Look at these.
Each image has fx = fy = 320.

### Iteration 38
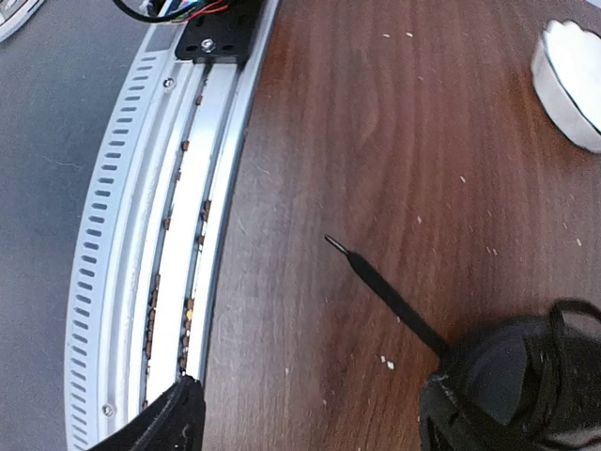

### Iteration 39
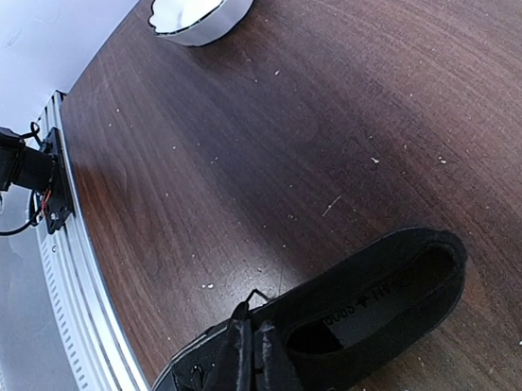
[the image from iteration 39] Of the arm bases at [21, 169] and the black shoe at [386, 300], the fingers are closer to the black shoe.

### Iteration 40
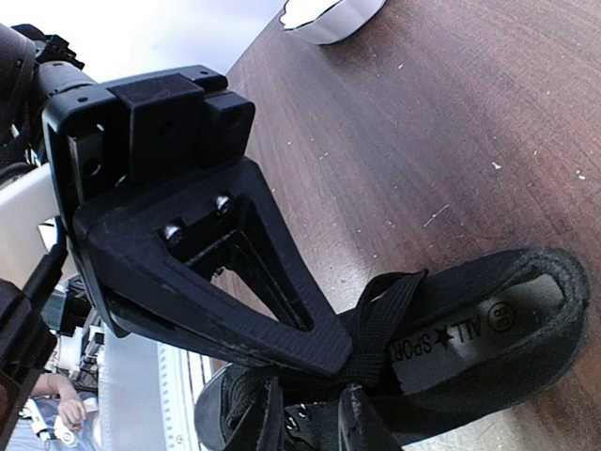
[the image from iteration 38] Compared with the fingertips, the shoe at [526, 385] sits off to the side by 135 mm to the right.
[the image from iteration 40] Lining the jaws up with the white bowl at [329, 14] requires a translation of 20 mm to the right and 164 mm up.
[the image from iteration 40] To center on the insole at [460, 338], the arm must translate right.
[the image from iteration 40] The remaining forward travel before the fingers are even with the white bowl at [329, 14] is 247 mm.
